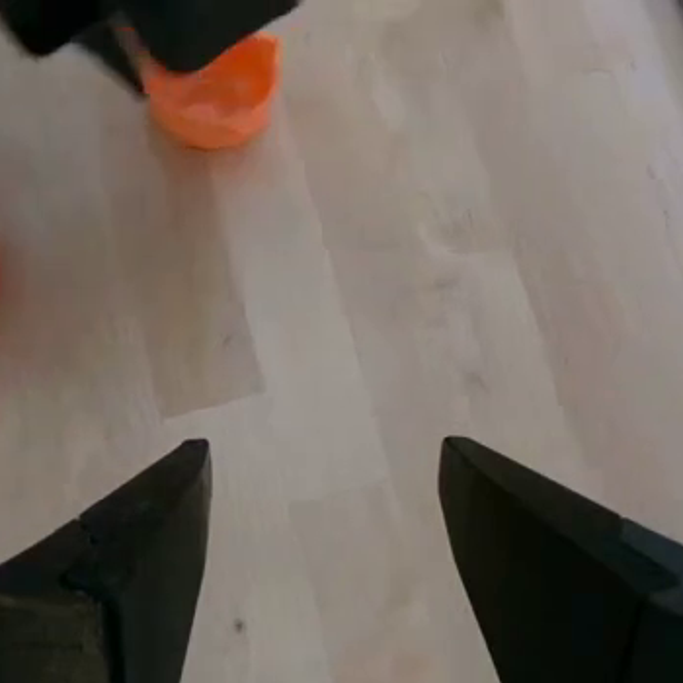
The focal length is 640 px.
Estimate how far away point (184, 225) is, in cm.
30.0
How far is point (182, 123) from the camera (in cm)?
28.1
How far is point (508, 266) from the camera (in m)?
0.320
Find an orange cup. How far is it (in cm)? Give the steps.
Pixel: (217, 125)
Edges: (150, 110), (276, 83)
Apparent size = √((276 − 150)² + (110 − 83)²) = 129 px
Physical size ≈ 5.9 cm
Depth = focal length × physical size / apparent size = 640 × 5.9 / 129 = 29.3 cm
